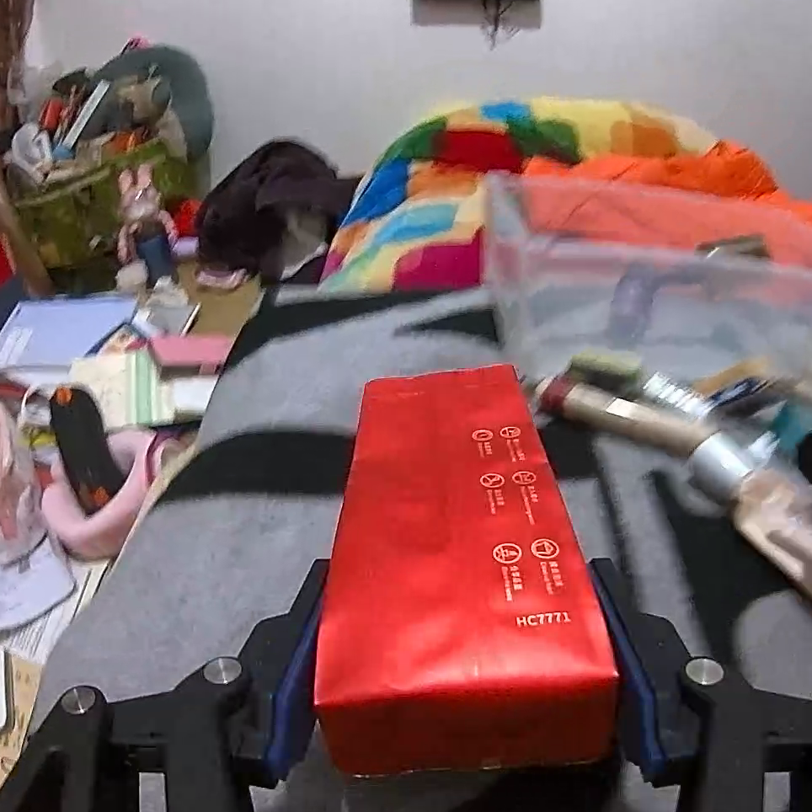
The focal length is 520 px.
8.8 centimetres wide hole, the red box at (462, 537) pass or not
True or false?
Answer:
True
